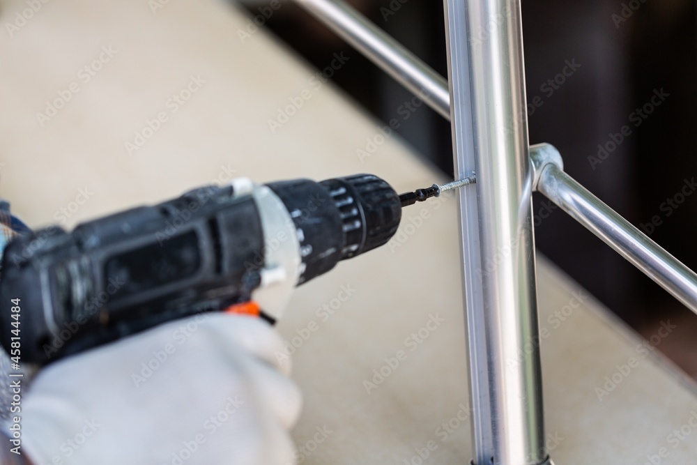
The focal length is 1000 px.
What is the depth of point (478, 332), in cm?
55.7
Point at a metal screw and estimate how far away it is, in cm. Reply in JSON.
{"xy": [454, 184], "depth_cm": 54.0}
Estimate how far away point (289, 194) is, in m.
0.477
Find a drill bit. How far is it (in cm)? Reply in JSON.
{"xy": [434, 190], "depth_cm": 55.2}
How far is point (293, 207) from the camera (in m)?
0.472
